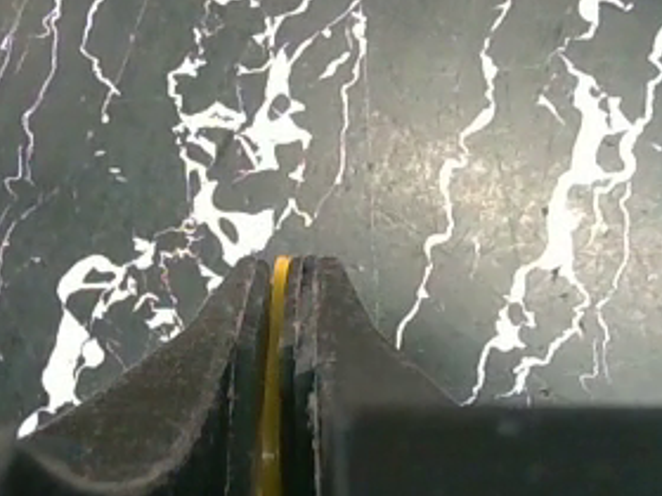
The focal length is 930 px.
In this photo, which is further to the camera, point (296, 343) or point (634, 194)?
point (634, 194)

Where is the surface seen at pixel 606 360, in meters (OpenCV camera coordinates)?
(0.084, 0.034, 0.288)

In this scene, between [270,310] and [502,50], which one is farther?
[502,50]

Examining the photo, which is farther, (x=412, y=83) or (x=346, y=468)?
(x=412, y=83)

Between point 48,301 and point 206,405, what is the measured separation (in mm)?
231

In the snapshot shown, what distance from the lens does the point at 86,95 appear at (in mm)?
306

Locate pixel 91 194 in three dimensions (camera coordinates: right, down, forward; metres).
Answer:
(-0.079, -0.018, 0.305)

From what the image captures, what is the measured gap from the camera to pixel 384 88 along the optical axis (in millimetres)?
297

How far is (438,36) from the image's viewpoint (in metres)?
0.296

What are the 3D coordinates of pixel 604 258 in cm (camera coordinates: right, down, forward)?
(8.4, 0.3, 28.9)

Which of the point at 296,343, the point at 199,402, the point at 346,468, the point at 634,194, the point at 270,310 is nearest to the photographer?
the point at 346,468

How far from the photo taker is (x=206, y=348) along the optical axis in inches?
4.13

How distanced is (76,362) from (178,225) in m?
0.055

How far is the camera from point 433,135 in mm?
295

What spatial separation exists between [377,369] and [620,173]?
21.2cm

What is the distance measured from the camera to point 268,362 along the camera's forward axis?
0.409ft

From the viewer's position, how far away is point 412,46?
0.296 metres

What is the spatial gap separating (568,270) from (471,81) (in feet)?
0.219

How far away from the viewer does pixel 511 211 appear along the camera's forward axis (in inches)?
11.49

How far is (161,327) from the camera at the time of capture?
301 millimetres

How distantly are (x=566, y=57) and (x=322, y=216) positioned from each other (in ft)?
0.303

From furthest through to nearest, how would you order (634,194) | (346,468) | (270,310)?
(634,194)
(270,310)
(346,468)

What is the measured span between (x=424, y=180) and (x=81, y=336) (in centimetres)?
12.1
